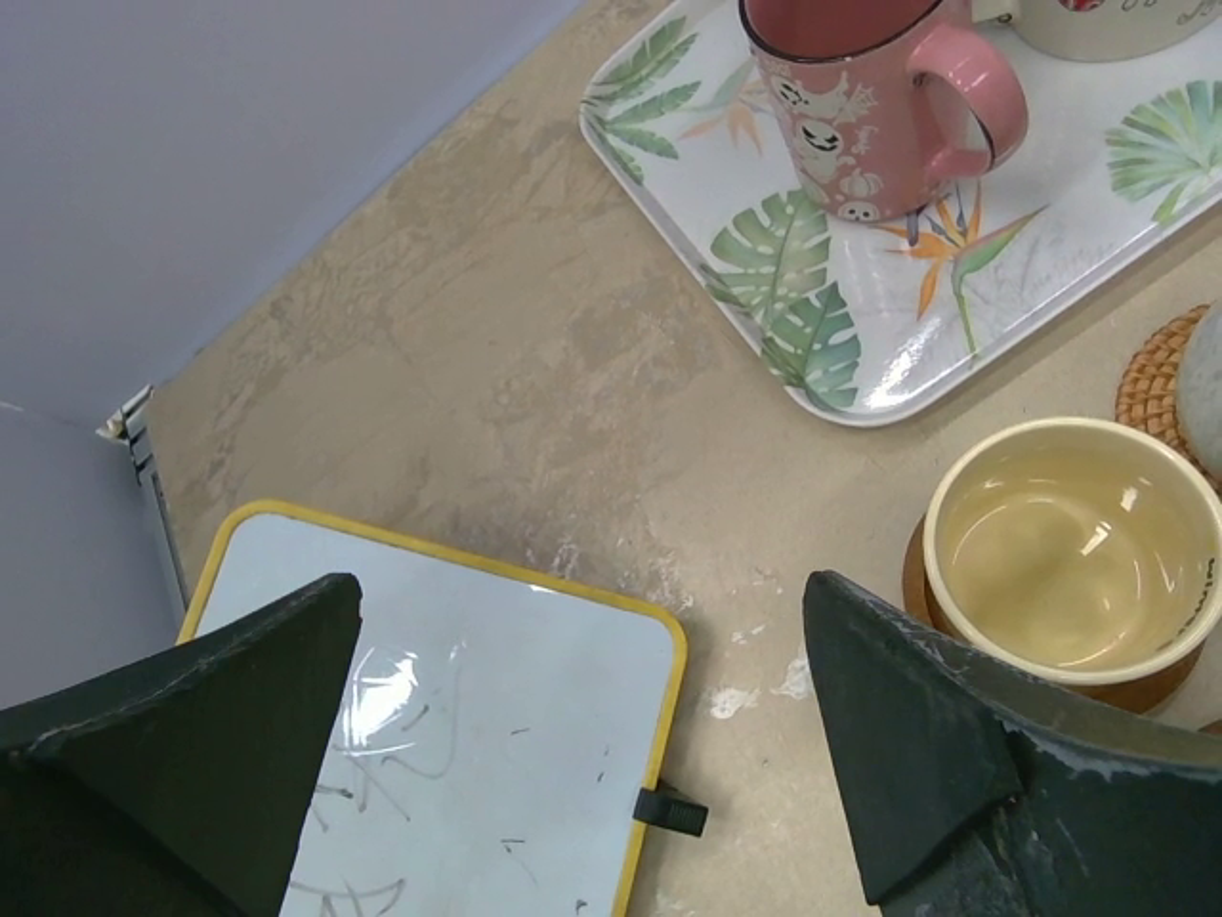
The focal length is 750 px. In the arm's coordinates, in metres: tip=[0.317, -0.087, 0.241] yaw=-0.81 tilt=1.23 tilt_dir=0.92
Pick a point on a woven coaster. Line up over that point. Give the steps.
Woven coaster: pixel (1148, 383)
Going straight down, the gripper lands at: (803, 677)
Gap right in the picture ≈ 0.157 m
Gap up in the picture ≈ 0.111 m
Picture right, in the arm's axes = (cos(yaw), sin(yaw)) = (cos(-0.81), sin(-0.81)) = (0.689, -0.724)
Picture up, in the arm's axes = (-sin(yaw), cos(yaw)) = (0.724, 0.689)
Move = gap right × picture right + gap up × picture up = 0.157 × (0.689, -0.724) + 0.111 × (0.724, 0.689) = (0.189, -0.037) m
Target = tip + move = (0.317, -0.087) + (0.189, -0.037) = (0.506, -0.124) m
Distance to move = √(0.189² + (-0.037)²) = 0.193 m
Lined up to begin with (within 0.02 m)? 0.193 ≥ 0.02, so no
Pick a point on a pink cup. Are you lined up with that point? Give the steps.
Pink cup: pixel (875, 132)
Going straight down, the gripper lands at: (803, 677)
Gap right in the picture ≈ 0.068 m
Gap up in the picture ≈ 0.210 m
Picture right, in the arm's axes = (cos(yaw), sin(yaw)) = (cos(-0.81), sin(-0.81)) = (0.689, -0.724)
Picture up, in the arm's axes = (-sin(yaw), cos(yaw)) = (0.724, 0.689)
Move = gap right × picture right + gap up × picture up = 0.068 × (0.689, -0.724) + 0.210 × (0.724, 0.689) = (0.199, 0.095) m
Target = tip + move = (0.317, -0.087) + (0.199, 0.095) = (0.516, 0.008) m
Distance to move = √(0.199² + 0.095²) = 0.221 m
Lined up (within 0.02 m)? 0.221 ≥ 0.02, so no
